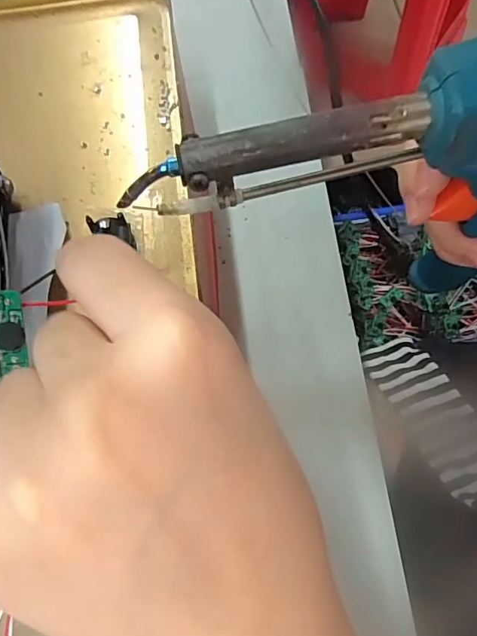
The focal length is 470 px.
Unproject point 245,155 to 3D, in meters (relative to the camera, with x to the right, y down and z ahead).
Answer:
(0.002, -0.049, 0.158)

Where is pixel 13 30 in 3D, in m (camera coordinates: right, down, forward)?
(-0.115, -0.141, 0.261)

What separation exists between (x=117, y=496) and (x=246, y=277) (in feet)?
0.599

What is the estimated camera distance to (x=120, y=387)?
0.083 m

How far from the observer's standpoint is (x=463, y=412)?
0.358 m

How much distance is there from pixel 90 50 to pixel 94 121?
47 millimetres

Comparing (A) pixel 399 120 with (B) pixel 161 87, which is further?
(B) pixel 161 87

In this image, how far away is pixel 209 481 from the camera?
0.086 m

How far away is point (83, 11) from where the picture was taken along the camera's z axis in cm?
26.5

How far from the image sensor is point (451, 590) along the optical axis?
0.355 m

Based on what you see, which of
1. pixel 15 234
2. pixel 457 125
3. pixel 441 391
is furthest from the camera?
pixel 441 391

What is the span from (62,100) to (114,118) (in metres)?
0.031

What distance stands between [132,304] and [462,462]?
32.0cm

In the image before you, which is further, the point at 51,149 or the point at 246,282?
the point at 246,282

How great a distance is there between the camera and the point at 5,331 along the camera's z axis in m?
0.139

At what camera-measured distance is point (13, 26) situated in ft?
0.860

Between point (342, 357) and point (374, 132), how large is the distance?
11.5cm

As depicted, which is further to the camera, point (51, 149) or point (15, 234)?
point (51, 149)

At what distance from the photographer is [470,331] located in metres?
0.382

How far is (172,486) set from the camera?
0.083 m

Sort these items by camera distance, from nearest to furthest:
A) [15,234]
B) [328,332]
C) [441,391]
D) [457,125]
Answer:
[457,125], [15,234], [328,332], [441,391]

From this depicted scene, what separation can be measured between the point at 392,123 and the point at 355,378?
121 mm

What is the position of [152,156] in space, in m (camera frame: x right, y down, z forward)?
(-0.038, -0.067, 0.219)
